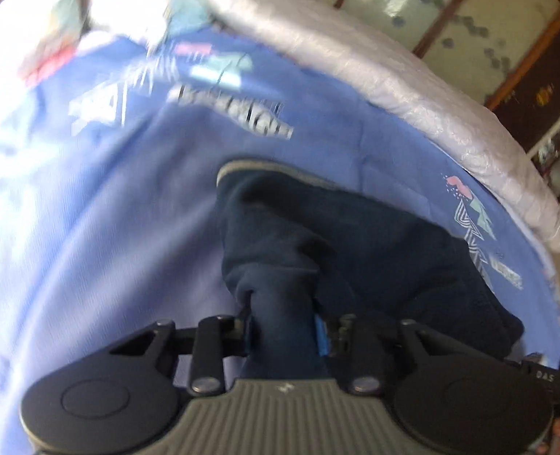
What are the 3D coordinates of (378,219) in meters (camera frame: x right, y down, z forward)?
(0.089, -0.008, 0.234)

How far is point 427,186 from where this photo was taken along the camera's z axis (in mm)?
399

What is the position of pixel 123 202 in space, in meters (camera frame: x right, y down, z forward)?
(-0.121, -0.021, 0.183)

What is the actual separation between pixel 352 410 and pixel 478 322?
212 mm

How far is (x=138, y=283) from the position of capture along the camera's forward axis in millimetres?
157

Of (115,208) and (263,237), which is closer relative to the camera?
(263,237)

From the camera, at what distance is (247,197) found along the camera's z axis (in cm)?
19.4

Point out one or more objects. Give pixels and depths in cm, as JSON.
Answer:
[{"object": "white quilt", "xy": [424, 95], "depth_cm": 53.0}, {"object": "navy pants", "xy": [352, 252], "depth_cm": 20.5}, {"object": "blue bedsheet", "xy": [116, 226], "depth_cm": 17.1}]

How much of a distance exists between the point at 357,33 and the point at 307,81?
514 mm

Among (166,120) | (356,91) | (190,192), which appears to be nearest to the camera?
(190,192)

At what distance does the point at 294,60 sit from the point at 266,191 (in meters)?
0.435

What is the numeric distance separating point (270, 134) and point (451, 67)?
1.880 meters

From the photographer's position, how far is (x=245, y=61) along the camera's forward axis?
15.86 inches

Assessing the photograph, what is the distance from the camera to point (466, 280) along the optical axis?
0.692 feet

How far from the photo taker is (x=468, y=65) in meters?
1.273

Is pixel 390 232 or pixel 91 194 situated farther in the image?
pixel 390 232

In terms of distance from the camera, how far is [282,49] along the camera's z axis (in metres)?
0.481

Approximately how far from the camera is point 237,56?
0.404 meters
